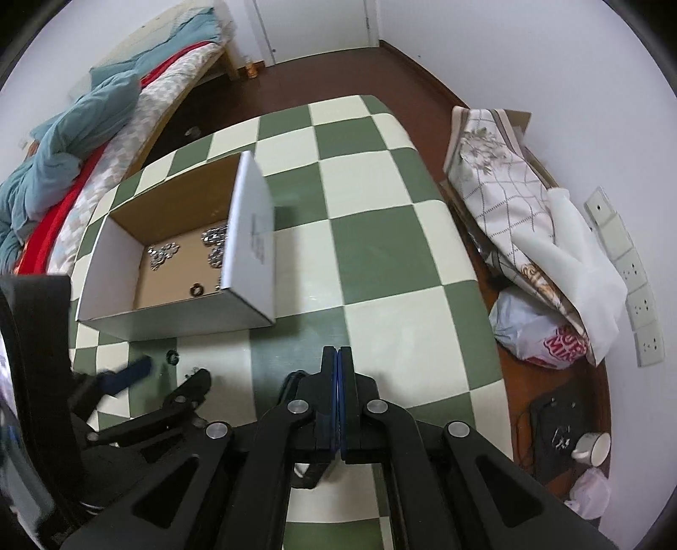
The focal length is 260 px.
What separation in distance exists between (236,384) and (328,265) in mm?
117

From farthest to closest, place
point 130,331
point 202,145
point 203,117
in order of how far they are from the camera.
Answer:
point 203,117 → point 202,145 → point 130,331

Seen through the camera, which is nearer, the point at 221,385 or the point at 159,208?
the point at 221,385

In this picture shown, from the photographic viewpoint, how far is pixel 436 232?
20.3 centimetres

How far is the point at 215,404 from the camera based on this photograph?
0.569ft

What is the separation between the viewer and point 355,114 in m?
0.287

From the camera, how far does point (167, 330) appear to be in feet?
0.592

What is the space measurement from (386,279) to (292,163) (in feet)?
0.554

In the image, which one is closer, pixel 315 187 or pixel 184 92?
pixel 315 187

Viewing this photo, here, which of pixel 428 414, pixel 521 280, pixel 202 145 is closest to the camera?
pixel 428 414

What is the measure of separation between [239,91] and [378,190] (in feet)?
6.084

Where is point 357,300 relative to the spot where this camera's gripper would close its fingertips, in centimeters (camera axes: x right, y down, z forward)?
(1.4, -2.7, 6.2)

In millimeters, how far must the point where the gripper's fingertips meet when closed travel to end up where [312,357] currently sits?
54

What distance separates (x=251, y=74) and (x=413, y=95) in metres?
1.293

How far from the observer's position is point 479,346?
0.164 meters

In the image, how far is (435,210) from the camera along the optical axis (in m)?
0.212

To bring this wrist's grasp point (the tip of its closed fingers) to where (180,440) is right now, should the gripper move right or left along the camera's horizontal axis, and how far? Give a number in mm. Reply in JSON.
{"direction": "left", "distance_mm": 83}

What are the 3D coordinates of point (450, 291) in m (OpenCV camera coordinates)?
(0.086, 0.003, 0.183)

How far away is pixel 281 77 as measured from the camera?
134.3cm

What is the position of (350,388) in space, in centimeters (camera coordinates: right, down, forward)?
(0.5, 3.5, 8.5)

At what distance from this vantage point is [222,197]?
214 mm

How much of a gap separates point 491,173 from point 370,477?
0.625 metres

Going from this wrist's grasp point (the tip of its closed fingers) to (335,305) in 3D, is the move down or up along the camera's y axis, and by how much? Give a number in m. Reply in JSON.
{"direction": "up", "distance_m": 0.023}

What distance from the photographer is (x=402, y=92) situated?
106.2 centimetres

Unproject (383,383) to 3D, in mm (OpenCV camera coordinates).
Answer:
(32, 64, 166)

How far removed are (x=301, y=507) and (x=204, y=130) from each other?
166.7cm

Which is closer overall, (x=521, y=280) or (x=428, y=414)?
(x=428, y=414)
